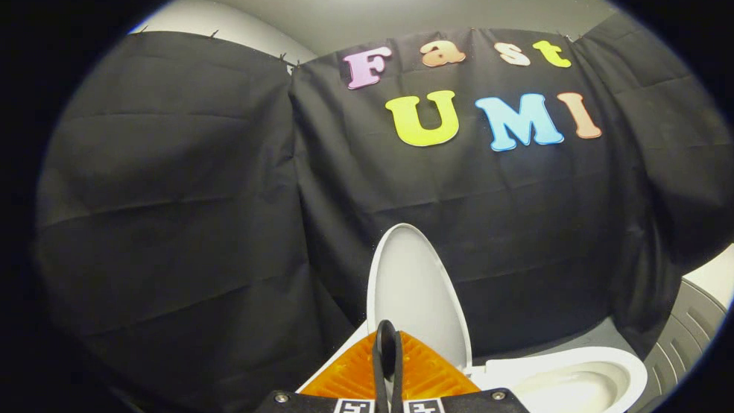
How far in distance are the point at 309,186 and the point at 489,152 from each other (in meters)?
0.82

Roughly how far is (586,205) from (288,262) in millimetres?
1375

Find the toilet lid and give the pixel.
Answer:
[413,290]

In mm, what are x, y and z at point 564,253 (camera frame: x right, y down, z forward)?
(880, 213, 814)

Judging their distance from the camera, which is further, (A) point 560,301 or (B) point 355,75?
(B) point 355,75

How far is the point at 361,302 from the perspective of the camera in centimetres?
105.3

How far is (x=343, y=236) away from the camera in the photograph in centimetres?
108.4

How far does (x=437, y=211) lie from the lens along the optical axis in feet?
3.19

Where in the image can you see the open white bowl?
(574, 391)

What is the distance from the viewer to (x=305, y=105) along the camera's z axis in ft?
3.73

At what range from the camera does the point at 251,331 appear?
0.71 meters

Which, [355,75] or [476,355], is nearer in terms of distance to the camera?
[476,355]

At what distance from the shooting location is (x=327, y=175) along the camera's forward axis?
1.10m

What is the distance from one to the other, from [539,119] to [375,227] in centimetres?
95.6

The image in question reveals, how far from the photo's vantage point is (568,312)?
790 mm

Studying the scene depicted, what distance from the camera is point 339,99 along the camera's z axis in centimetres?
111.1

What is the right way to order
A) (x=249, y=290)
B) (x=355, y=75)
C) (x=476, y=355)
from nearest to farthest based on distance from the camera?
1. (x=249, y=290)
2. (x=476, y=355)
3. (x=355, y=75)

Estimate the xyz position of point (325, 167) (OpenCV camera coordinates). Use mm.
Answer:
(-192, -207, 1098)

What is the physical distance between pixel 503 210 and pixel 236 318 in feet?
3.74
